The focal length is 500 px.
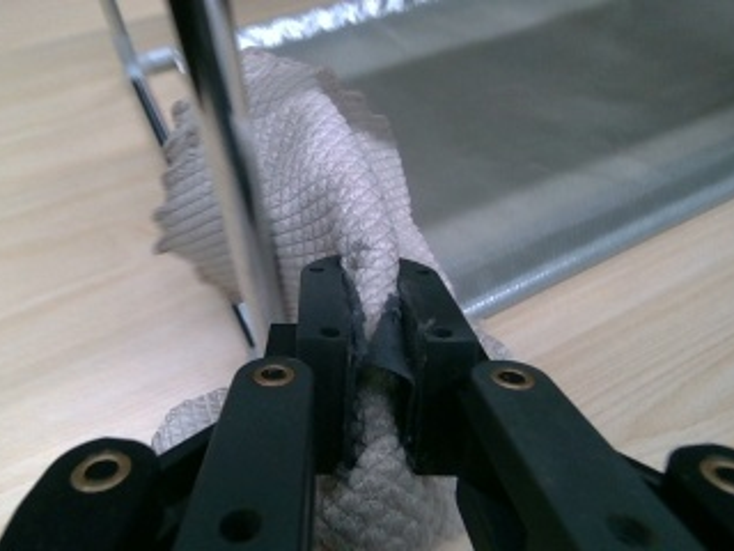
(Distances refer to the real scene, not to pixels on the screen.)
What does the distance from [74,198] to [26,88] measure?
13.4 cm

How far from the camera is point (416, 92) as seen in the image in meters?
0.32

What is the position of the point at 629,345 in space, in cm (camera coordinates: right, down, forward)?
(10.3, 2.8, 20.6)

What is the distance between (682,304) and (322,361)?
0.649 feet

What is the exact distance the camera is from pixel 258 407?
64 millimetres

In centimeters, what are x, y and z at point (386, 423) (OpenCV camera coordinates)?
(0.3, 2.5, 8.3)

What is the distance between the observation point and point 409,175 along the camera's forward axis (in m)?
0.27

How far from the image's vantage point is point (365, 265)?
0.10 meters

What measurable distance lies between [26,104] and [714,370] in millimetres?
398

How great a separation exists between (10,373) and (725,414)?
0.27 m

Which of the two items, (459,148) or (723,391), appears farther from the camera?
(459,148)

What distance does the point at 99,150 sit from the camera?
277mm

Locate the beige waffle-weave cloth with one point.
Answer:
[319, 187]

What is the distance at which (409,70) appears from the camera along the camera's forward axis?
13.08 inches

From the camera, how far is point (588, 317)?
21.3cm

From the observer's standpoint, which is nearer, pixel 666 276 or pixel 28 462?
pixel 28 462

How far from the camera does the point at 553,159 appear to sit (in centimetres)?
27.6

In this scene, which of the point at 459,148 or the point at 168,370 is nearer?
the point at 168,370
